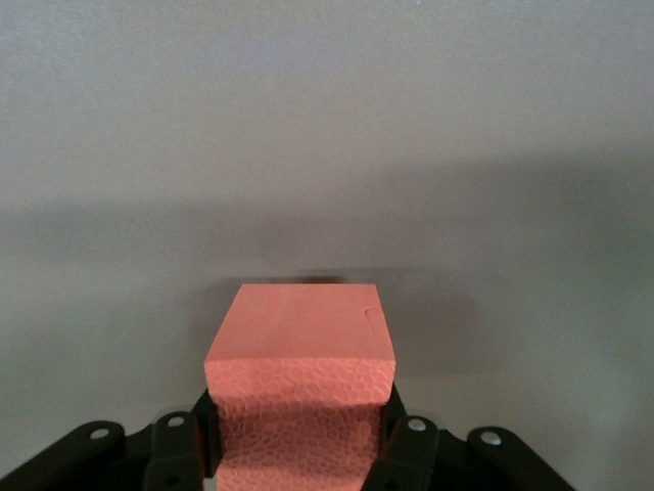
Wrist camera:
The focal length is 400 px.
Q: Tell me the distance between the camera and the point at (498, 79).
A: 18.8 cm.
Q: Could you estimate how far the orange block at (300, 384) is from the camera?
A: 12.4 cm.
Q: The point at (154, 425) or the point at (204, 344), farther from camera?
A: The point at (204, 344).
